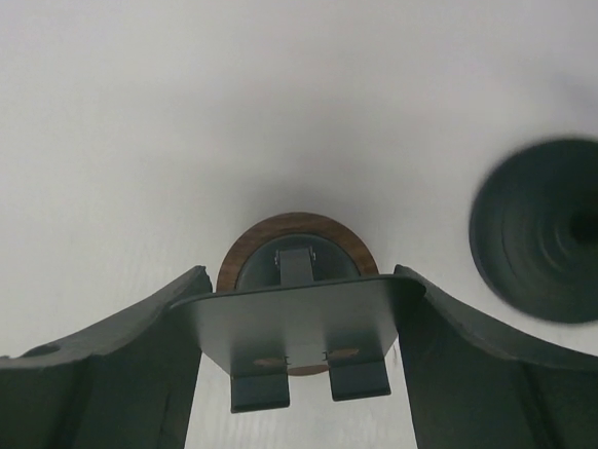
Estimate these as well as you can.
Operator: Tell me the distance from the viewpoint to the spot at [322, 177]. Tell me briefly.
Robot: 25.2 centimeters, roughly.
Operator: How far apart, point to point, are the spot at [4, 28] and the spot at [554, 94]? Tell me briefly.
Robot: About 35.9 centimeters, straight-line.
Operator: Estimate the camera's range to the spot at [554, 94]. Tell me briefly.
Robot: Maybe 24.5 centimeters.
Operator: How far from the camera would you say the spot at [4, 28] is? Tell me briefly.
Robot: That's 26.9 centimeters.
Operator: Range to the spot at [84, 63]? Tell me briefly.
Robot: About 26.5 centimeters from the camera.
